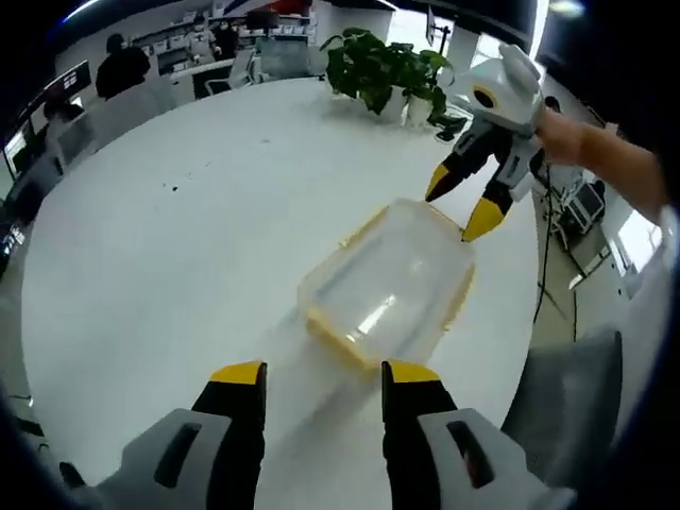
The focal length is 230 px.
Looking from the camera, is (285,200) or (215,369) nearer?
(215,369)

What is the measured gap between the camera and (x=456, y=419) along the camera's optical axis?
5.4cm

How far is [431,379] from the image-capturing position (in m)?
0.09

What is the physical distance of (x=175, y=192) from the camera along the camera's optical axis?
29.2 cm

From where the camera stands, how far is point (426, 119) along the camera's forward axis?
54.3 centimetres

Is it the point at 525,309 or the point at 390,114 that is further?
the point at 390,114

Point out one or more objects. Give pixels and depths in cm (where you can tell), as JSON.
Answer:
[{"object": "round white table", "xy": [159, 244], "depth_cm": 23.4}, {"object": "potted plant", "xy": [388, 69], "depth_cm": 41.1}, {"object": "grey chair", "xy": [563, 404]}, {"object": "clear plastic food container", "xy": [388, 282]}]

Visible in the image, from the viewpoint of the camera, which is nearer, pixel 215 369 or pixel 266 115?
pixel 215 369

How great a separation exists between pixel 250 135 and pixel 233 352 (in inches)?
17.11

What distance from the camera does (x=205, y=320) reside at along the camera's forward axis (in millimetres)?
196

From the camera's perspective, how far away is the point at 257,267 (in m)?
0.24

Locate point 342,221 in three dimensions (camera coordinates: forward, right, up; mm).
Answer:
(298, 8, 48)

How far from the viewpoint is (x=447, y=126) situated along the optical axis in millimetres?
608

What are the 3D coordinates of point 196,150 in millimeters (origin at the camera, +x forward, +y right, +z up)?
(370, -299, 229)

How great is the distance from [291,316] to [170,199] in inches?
10.98

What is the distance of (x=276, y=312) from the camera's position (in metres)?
0.21

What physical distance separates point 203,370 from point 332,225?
22.8 cm

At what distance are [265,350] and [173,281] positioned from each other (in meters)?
0.14
